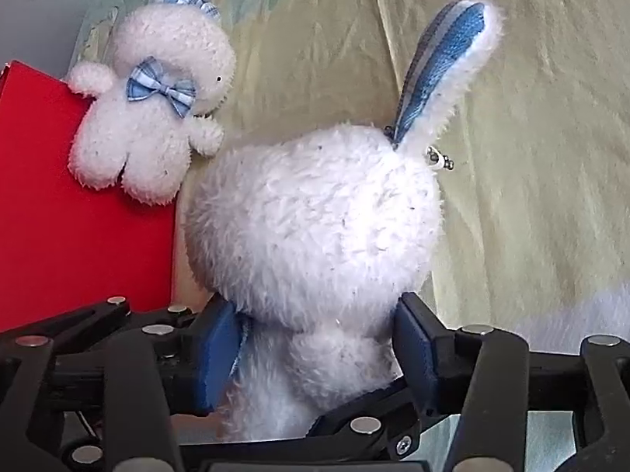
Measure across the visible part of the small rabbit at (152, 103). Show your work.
Physical size ≈ 11.9 cm
Endpoints: (77, 179), (223, 33)
Apparent size = √((223 - 77)² + (179 - 33)²) = 206 px
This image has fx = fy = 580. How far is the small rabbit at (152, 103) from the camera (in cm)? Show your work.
Distance from the camera = focal length · physical size / apparent size = 580 · 11.9 / 206 = 33.5 cm
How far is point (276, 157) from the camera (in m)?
0.14
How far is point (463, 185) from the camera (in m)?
0.20
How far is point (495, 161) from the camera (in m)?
0.19
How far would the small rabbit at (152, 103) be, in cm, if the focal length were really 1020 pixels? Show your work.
Distance from the camera = focal length · physical size / apparent size = 1020 · 11.9 / 206 = 58.9 cm
